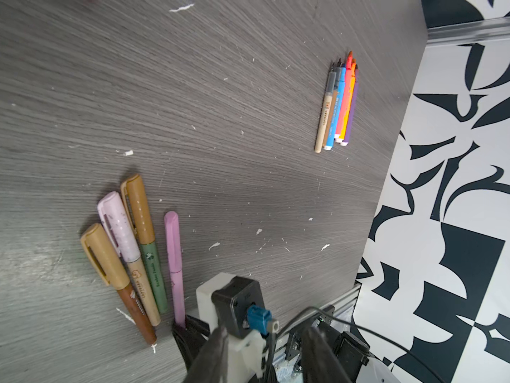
Question: Estimate the brown cap near column 98, row 248's real width, not how big it looks in the image. Use cm. A rough figure will do. Leave out the unit.
Answer: 2

Question: Length of the brown cap near column 98, row 248? Use cm. A rough figure will do. Leave out the unit.
Answer: 6

Question: what depth is the brown cap near column 98, row 248 at
Use cm. A rough figure will do. Leave out the unit.
Answer: 18

